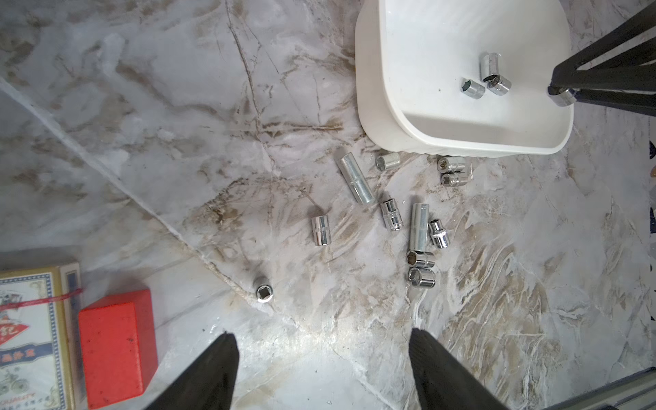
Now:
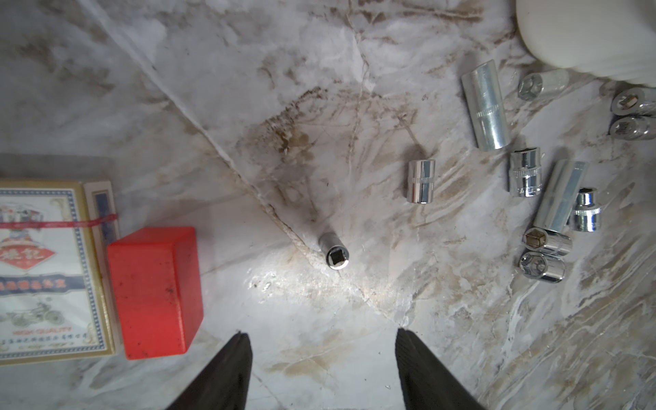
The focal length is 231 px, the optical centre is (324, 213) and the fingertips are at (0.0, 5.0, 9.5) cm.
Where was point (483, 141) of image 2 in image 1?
[359, 199]
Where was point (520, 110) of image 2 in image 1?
[380, 176]
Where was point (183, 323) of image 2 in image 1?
[141, 368]
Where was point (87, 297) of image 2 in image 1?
[53, 361]
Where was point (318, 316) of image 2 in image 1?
[260, 348]
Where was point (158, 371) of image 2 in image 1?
out of view
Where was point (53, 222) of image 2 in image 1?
[30, 301]
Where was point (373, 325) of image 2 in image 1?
[307, 347]
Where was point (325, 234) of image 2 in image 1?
[257, 278]
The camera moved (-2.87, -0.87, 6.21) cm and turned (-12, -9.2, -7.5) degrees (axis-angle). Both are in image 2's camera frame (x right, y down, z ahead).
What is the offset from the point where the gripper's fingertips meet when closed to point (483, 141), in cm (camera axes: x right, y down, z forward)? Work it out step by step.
Same point in image 1: (359, 199)
Lens distortion: small
Without the rotation = (359, 199) rotated by (12, 9.2, 7.5) degrees = (405, 155)
Shift in x = 405 - 483 = -78 px
Pixels from centre = 405 - 324 = 81 px
Depth = (focal length · move right - pixels from centre · move ahead) / shift = (231 · (-2.87) - 81 · 6.21) / (-78) = (-662.97 - 503.01) / (-78) = -1165.98 / (-78) = 14.9 cm
Right of the camera ≈ 10.3 cm
Down from the camera ≈ -4.4 cm
From the fingertips = (right, down, depth) - fingertips = (10.3, -4.4, 14.9) - (0.0, 5.0, 9.5) = (10.3, -9.4, 5.4) cm
Between the fingers? no
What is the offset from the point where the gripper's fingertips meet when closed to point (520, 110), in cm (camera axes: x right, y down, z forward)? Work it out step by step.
Same point in image 1: (380, 176)
Lens distortion: small
Without the rotation = (380, 176) rotated by (12, 9.2, 7.5) degrees = (434, 131)
Shift in x = 434 - 520 = -86 px
Pixels from centre = 434 - 324 = 110 px
Depth = (focal length · move right - pixels from centre · move ahead) / shift = (231 · (-2.87) - 110 · 6.21) / (-86) = (-662.97 - 683.1) / (-86) = -1346.07 / (-86) = 15.7 cm
Right of the camera ≈ 13.4 cm
Down from the camera ≈ -6.6 cm
From the fingertips = (right, down, depth) - fingertips = (13.4, -6.6, 15.7) - (0.0, 5.0, 9.5) = (13.4, -11.6, 6.2) cm
Between the fingers? no
